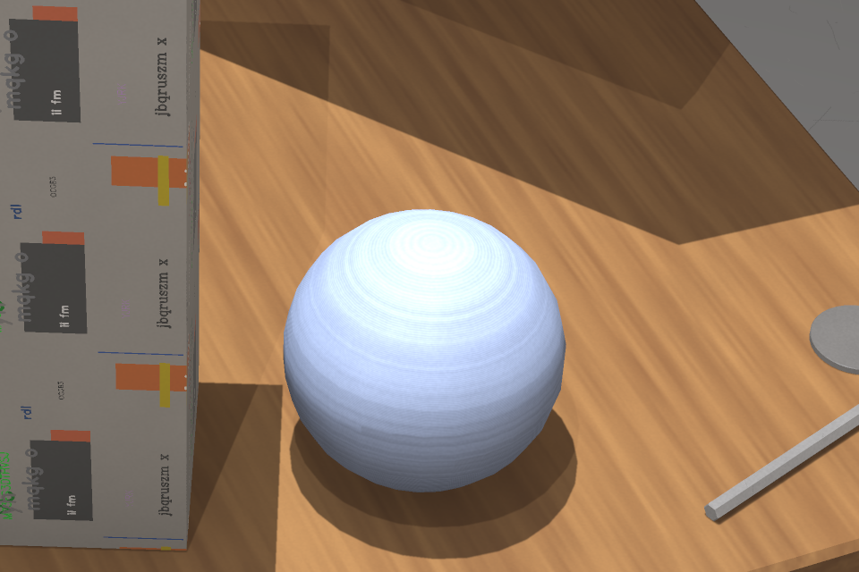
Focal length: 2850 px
The ball located at 424,350 is approximately 66 millimeters in width.
